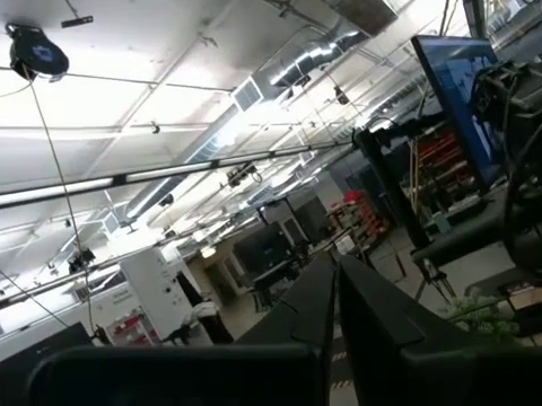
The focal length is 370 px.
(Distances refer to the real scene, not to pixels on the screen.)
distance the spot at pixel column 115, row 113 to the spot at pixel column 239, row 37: 1.30 meters.
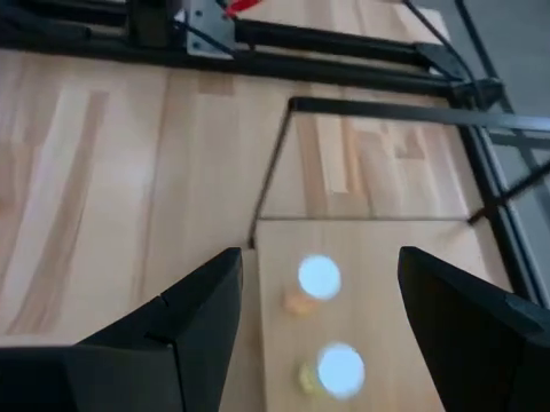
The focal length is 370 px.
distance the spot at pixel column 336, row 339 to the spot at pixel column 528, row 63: 2.89 meters.
